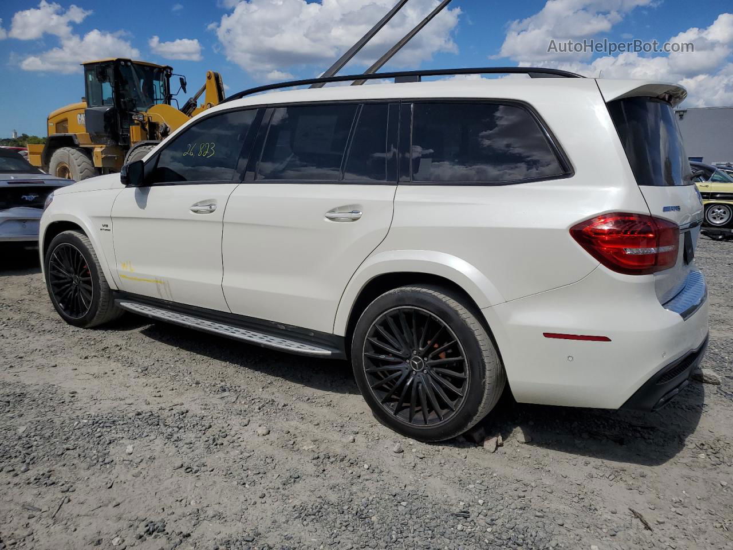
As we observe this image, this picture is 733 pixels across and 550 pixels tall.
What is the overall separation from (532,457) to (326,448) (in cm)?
109

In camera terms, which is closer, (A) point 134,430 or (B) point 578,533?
(B) point 578,533

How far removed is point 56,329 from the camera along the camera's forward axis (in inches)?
200

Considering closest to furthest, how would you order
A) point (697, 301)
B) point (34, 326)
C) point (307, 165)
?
point (697, 301)
point (307, 165)
point (34, 326)

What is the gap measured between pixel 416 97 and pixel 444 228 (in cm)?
83

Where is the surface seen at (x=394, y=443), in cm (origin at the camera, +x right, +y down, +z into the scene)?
(15, 92, 322)

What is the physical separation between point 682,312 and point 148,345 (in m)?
3.82

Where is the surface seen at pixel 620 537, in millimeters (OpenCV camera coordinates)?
(1054, 1087, 2445)

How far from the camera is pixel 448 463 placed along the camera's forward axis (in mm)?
3031

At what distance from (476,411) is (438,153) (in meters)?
1.35

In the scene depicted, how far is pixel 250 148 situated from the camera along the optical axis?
3865 mm

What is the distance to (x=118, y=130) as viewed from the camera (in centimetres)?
1252

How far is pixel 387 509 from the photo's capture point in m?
2.62

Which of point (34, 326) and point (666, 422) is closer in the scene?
point (666, 422)

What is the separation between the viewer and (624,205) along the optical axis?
2.58 metres

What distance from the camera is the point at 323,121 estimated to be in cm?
360

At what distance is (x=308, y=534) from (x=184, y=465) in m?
0.83

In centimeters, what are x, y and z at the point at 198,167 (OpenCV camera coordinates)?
(-116, -75, 410)

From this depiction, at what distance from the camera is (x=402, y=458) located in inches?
121

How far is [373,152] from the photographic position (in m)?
3.34

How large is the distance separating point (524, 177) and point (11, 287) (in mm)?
6106

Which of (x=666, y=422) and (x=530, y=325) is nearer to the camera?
(x=530, y=325)

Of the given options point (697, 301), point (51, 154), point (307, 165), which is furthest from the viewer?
point (51, 154)
